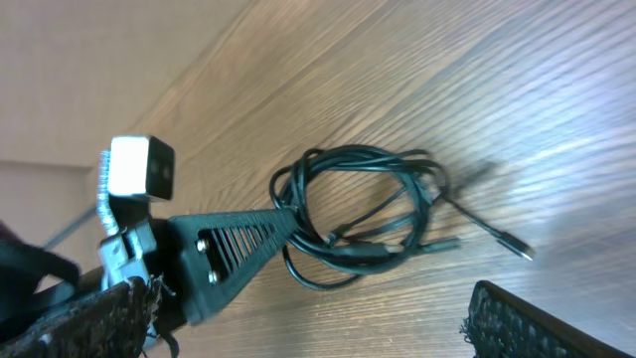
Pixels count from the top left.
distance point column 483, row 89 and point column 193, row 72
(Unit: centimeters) 49.4 centimeters
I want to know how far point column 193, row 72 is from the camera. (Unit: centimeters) 59.2 centimeters
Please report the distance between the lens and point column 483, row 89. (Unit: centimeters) 29.8 centimeters
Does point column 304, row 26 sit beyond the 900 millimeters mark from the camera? Nope
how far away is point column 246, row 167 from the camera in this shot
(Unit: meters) 0.493 meters
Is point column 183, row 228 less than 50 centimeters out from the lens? Yep
